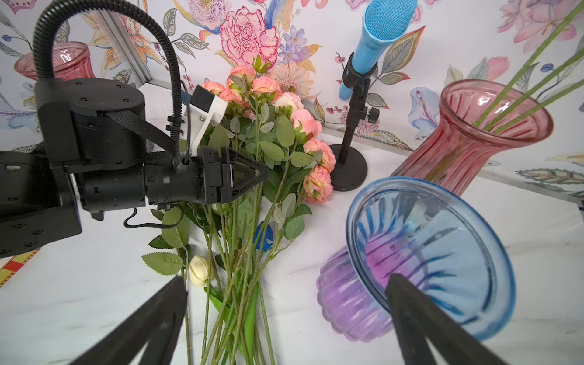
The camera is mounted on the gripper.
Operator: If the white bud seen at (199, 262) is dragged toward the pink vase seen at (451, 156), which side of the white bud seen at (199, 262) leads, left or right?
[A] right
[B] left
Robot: A
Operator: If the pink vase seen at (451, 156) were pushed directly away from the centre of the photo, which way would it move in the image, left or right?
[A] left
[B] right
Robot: B
